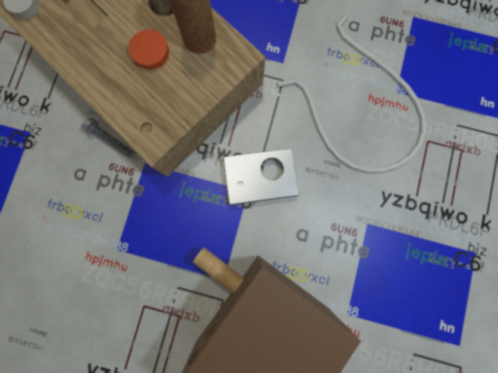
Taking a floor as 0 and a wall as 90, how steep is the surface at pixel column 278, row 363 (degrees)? 0°
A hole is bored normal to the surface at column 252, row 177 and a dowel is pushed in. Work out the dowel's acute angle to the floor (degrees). 90°
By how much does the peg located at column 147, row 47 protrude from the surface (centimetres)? 0.8 centimeters
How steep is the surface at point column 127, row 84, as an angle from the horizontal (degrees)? 0°
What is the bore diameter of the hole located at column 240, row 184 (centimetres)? 0.6 centimeters
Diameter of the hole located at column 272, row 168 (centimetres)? 2.2 centimeters
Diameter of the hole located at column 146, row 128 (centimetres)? 0.9 centimeters
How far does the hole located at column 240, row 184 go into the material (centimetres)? 0.7 centimeters
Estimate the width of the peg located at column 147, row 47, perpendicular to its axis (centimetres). 3.0 centimeters
